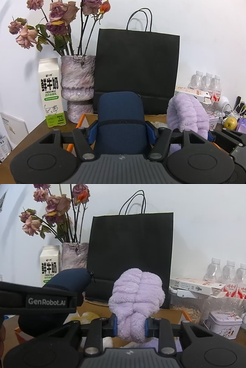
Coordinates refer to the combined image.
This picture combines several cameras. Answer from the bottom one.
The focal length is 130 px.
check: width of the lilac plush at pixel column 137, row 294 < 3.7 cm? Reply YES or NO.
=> NO
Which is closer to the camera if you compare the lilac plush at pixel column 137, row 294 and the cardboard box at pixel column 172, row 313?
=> The lilac plush
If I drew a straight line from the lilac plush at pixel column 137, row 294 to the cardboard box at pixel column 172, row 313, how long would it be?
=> 23.4 cm
